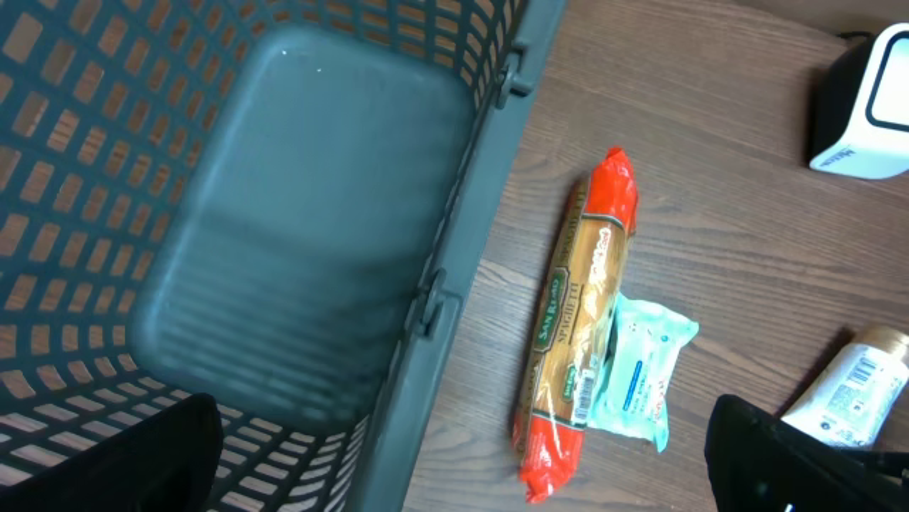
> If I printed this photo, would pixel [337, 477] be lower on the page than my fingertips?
Yes
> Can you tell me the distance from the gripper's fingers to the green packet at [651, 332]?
Approx. 376 mm
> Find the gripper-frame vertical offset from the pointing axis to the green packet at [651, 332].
176 mm down
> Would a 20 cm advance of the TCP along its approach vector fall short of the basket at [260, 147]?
Yes
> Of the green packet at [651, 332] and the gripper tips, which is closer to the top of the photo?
The green packet at [651, 332]
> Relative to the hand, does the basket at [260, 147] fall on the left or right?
Left
